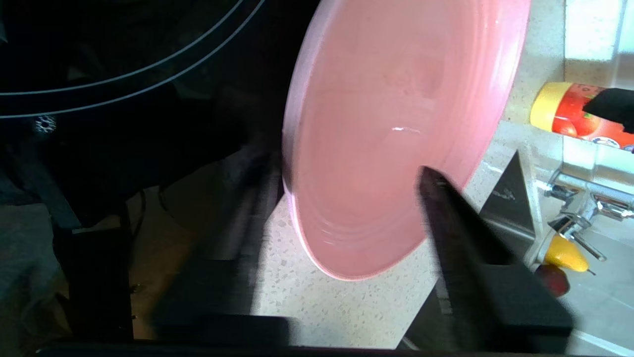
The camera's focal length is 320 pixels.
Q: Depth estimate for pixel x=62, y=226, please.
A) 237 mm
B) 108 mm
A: B
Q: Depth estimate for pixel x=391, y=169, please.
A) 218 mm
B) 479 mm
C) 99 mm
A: A
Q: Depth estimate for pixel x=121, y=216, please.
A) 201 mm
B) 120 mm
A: B
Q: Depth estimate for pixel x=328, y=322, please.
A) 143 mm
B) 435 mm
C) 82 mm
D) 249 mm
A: D
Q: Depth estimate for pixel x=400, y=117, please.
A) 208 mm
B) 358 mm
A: A
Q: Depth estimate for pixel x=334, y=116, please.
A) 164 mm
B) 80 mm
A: A
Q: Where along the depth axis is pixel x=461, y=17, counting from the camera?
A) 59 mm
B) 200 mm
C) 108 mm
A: B
